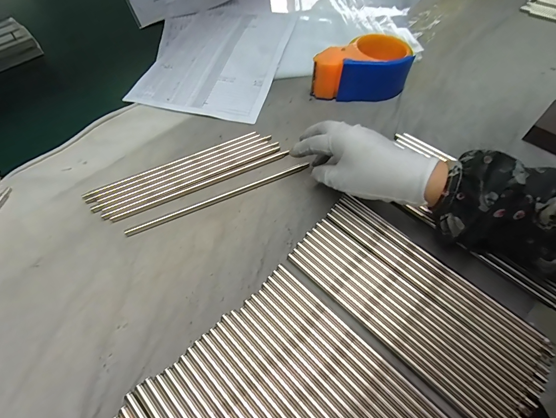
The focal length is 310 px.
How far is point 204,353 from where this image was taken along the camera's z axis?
10.42 inches

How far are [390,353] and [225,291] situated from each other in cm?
15.8

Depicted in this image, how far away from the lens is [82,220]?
0.347 meters

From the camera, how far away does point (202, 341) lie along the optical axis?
271 mm

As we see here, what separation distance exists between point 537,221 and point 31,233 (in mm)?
483

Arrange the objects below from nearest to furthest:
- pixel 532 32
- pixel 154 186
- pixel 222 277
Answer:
pixel 222 277, pixel 154 186, pixel 532 32

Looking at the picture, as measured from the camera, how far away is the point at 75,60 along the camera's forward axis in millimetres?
649

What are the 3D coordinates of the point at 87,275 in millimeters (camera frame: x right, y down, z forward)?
(-196, 69, 311)

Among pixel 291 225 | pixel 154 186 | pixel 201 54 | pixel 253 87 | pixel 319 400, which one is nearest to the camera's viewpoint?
pixel 319 400

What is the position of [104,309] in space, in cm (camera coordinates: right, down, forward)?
(-16.6, 9.6, 29.1)

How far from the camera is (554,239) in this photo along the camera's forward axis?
0.766 feet

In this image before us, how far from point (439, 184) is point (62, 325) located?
358 millimetres

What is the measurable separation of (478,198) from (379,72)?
0.266 meters

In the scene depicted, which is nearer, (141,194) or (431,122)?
(141,194)

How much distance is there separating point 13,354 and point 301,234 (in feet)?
0.948

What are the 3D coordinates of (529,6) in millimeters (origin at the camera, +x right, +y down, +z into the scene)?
(481, -387, 591)

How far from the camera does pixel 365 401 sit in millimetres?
243

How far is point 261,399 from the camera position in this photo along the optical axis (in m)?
0.245

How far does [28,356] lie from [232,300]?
18.7cm

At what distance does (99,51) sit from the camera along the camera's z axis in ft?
2.179

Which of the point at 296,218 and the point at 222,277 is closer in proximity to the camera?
the point at 222,277

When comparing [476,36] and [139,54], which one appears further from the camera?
[139,54]

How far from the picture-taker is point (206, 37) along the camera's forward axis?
1.838 feet
